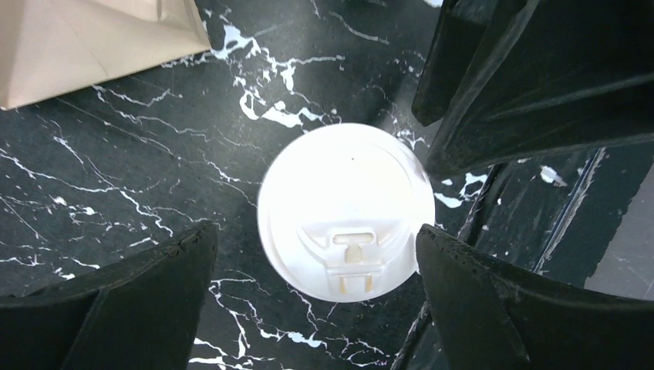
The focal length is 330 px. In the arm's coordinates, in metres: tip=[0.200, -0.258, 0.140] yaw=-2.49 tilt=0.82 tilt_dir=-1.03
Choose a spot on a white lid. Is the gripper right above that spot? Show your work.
White lid: pixel (346, 194)
Going straight down, the gripper lands at: (314, 225)
Offset right in the image ≈ 0.016 m
Offset up in the image ≈ 0.014 m
Image right, in the arm's axes = (cos(yaw), sin(yaw)) = (cos(-2.49), sin(-2.49)) = (-0.795, -0.606)
Image up, in the arm's axes = (-sin(yaw), cos(yaw)) = (0.606, -0.795)
Move = offset right · image right + offset up · image up = 0.016 · (-0.795, -0.606) + 0.014 · (0.606, -0.795) = (-0.004, -0.021) m
Target = tip + move = (0.200, -0.258) + (-0.004, -0.021) = (0.196, -0.279) m
Distance to move = √((-0.004)² + (-0.021)²) = 0.021 m
Lined up (within 0.02 m)? 0.021 ≥ 0.02, so no
